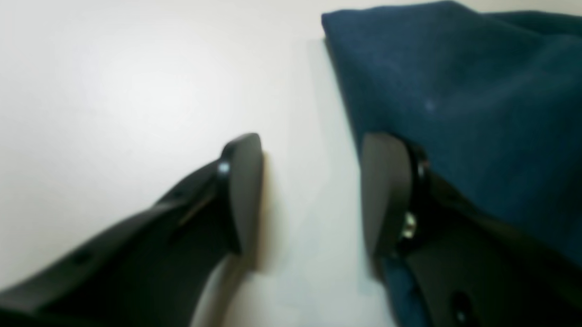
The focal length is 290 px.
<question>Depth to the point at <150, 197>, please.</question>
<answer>about 12cm</answer>
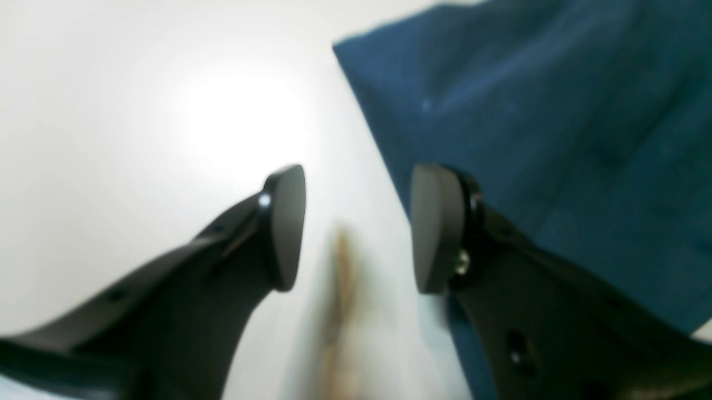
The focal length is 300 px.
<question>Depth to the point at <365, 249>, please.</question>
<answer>about 13cm</answer>
